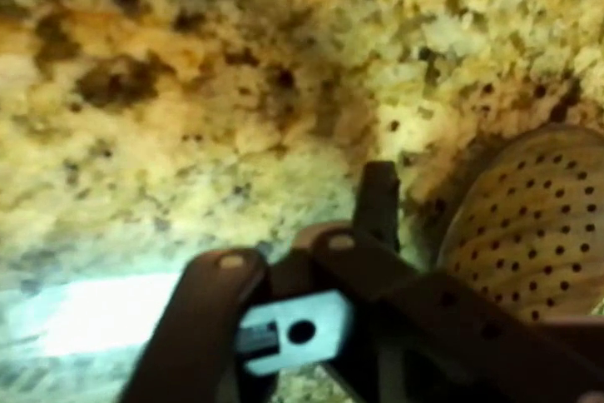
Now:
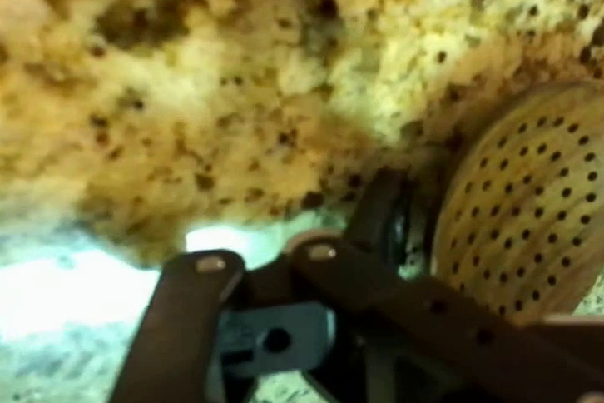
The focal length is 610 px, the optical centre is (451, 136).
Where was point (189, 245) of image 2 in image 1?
[144, 279]
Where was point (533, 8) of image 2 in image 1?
[488, 86]
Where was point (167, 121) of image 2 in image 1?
[132, 169]
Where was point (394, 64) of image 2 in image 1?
[348, 130]
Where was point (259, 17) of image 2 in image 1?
[220, 84]
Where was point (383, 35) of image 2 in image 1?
[338, 104]
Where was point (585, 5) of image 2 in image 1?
[542, 85]
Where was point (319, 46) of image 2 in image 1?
[276, 111]
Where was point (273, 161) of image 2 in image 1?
[227, 209]
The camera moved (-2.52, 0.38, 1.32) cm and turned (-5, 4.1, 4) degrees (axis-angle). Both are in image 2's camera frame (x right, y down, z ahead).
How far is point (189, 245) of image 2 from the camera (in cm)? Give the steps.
In image 1: (144, 279)
Lens distortion: small
Corrected for the turn = (144, 279) rotated by (5, -4.1, -4) degrees = (103, 251)
Parallax in x = 103 - 189 = -86 px
Pixels from centre = 103 - 451 = -348 px
Depth = (focal length × move right - pixels from centre × move ahead) / parallax = (610 × (-2.52) - (-348) × 1.32) / (-86) = (-1537.2 - (-459.36)) / (-86) = -1077.84 / (-86) = 12.5 cm
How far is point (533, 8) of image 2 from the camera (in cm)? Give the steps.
In image 1: (488, 86)
Lens distortion: small
Corrected for the turn = (488, 86) rotated by (5, -4.1, -4) degrees = (439, 31)
Parallax in x = 439 - 533 = -94 px
Pixels from centre = 439 - 451 = -12 px
Depth = (focal length × move right - pixels from centre × move ahead) / parallax = (610 × (-2.52) - (-12) × 1.32) / (-94) = (-1537.2 - (-15.84)) / (-94) = -1521.36 / (-94) = 16.2 cm
